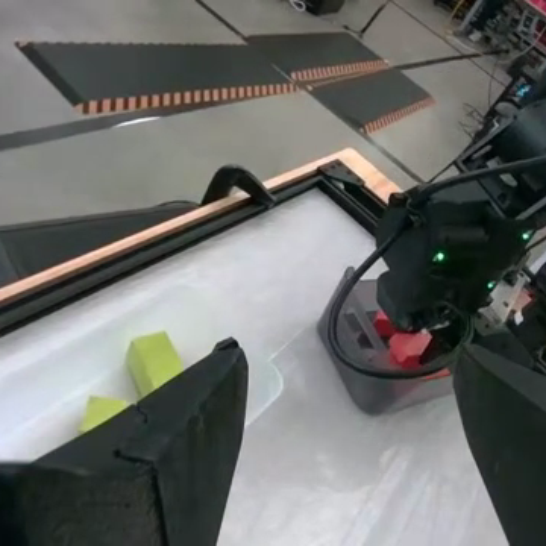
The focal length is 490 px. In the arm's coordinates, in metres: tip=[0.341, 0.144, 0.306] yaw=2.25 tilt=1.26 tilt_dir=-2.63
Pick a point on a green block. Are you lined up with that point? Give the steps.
Green block: at (155, 363)
Spot straight below the gripper: below the image
Error right in the image ≈ -0.022 m
Error up in the image ≈ 0.184 m
Image right, in the arm's axes = (cos(yaw), sin(yaw)) = (cos(2.25), sin(2.25)) = (-0.628, 0.778)
Image up, in the arm's axes = (-sin(yaw), cos(yaw)) = (-0.778, -0.628)
Move = error right × image right + error up × image up = -0.022 × (-0.628, 0.778) + 0.184 × (-0.778, -0.628) = (-0.129, -0.133) m
Goal = tip + move = (0.341, 0.144) + (-0.129, -0.133) = (0.212, 0.011) m
Length of the move = √((-0.129)² + (-0.133)²) = 0.185 m
Lined up (within 0.02 m)? 0.185 ≥ 0.02, so no
